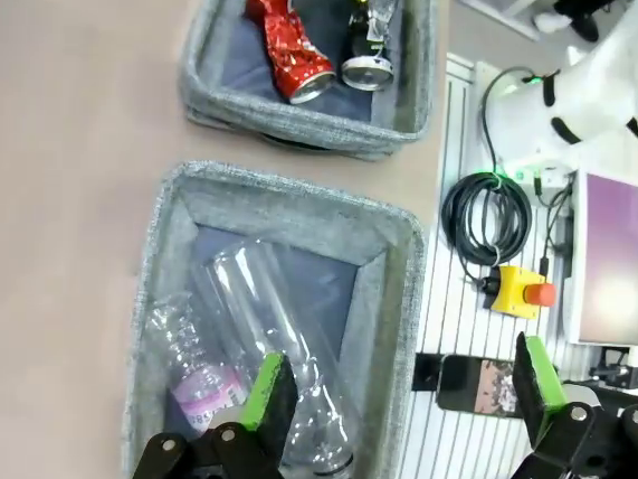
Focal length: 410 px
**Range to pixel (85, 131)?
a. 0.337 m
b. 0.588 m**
a

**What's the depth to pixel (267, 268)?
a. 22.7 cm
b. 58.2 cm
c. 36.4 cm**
c

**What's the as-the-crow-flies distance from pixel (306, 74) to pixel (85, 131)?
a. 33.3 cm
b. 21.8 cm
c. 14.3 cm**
b

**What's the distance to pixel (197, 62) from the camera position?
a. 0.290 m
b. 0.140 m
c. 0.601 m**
a

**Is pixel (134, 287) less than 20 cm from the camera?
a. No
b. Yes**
a

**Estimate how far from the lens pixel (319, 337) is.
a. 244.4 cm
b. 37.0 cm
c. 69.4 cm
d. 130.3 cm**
b

